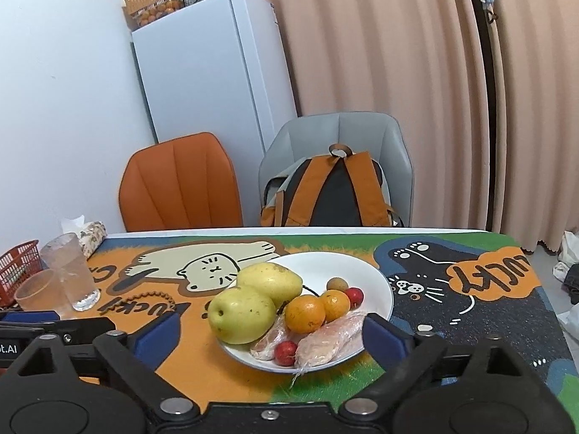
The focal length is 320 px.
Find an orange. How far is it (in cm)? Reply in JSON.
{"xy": [303, 314], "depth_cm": 31.5}
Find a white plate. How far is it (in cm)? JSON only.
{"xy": [315, 267], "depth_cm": 42.7}
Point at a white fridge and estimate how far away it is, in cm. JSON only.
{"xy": [212, 61], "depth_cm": 105.7}
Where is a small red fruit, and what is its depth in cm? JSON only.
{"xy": [285, 350], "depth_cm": 30.5}
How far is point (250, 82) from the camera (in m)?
1.070
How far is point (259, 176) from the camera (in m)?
0.977
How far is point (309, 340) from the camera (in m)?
0.296
